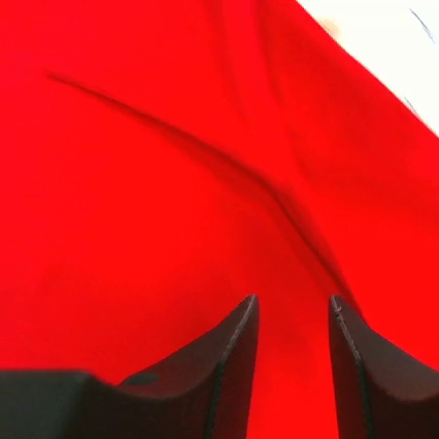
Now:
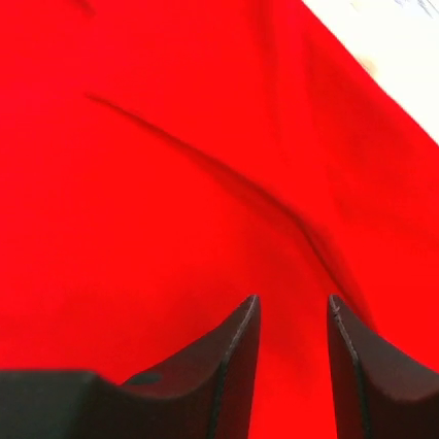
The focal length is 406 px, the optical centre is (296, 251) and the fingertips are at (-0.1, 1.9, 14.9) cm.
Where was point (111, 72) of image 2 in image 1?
[70, 49]
